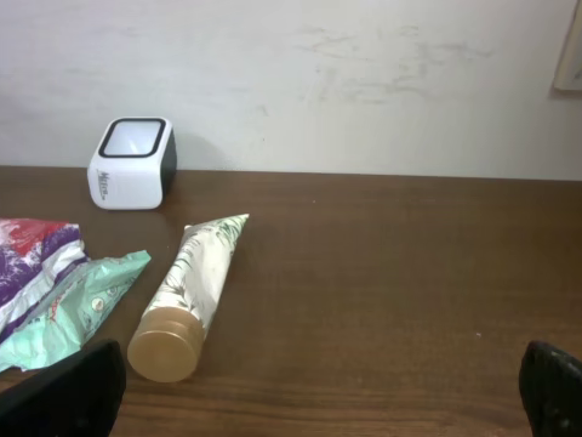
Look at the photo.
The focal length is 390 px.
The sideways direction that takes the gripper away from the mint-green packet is right.
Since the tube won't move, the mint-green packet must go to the right in the image to meet it.
